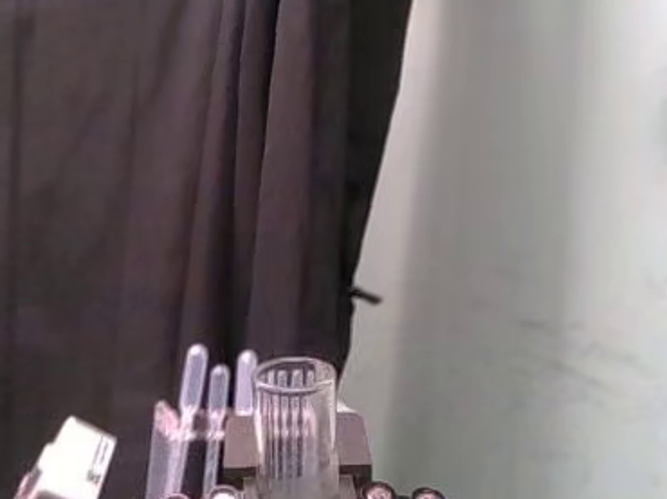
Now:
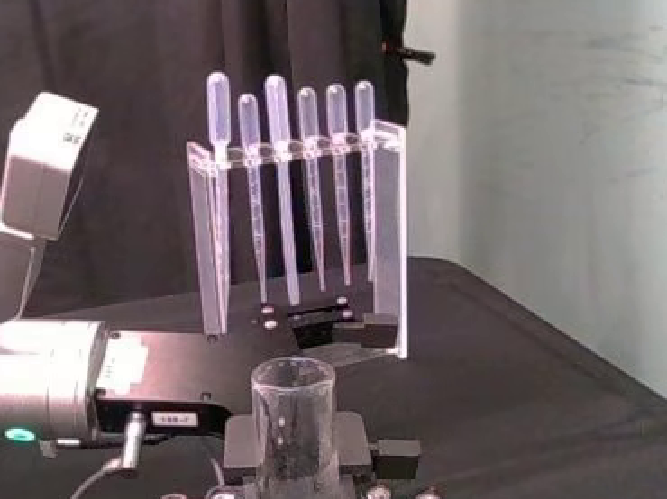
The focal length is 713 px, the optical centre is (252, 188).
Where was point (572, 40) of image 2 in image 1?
[507, 315]
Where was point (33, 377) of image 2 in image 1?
out of view
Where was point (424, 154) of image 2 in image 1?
[357, 383]
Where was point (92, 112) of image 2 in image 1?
[113, 442]
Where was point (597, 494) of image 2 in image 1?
out of view
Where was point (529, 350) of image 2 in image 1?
out of view
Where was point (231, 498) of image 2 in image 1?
on the gripper
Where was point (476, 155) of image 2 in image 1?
[407, 398]
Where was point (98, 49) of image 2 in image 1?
[65, 241]
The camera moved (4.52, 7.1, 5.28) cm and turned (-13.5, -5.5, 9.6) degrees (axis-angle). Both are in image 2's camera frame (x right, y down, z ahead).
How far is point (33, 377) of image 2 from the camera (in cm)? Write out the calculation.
Match in image 1: out of view, so can't triangulate
Estimated depth ≈ 32.6 cm
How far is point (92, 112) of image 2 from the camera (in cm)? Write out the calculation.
Match in image 1: (113, 442)
Lens distortion: small
With the camera's turn undone = (113, 442) rotated by (13.5, 5.5, -9.6) degrees = (216, 276)
Disparity in y = 276 − 112 = 164 px
Pixels from centre = 276 − 188 = 88 px
Depth = (focal length × move down − pixels from centre × move ahead) ÷ disparity = (713 × 7.1 − 88 × 5.28) ÷ 164 = (5062.3 − 464.64) ÷ 164 = 4597.66 ÷ 164 = 28.0 cm
